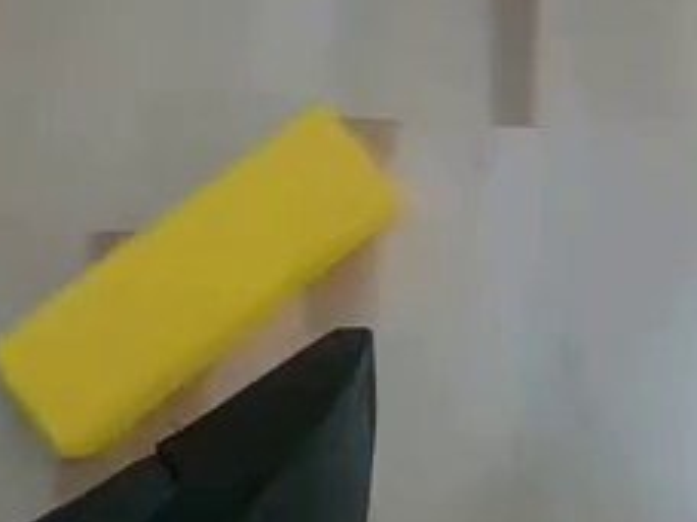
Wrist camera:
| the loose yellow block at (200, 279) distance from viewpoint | 0.18 meters |
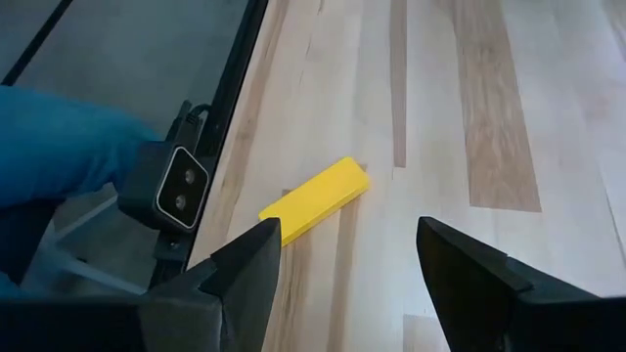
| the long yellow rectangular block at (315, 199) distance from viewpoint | 0.21 meters |
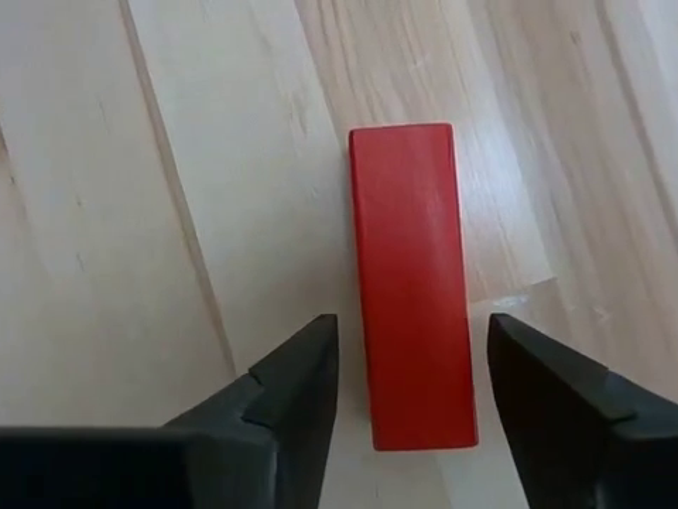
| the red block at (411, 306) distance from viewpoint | 0.10 meters |
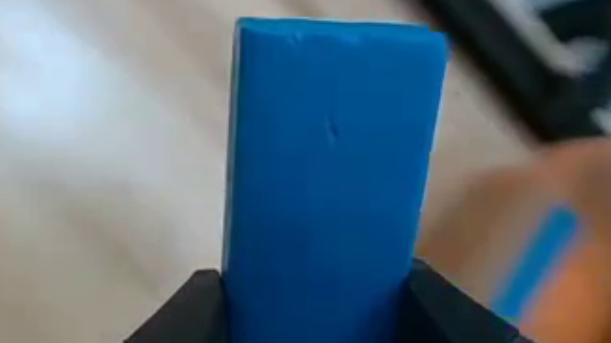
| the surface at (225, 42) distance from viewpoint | 0.25 meters |
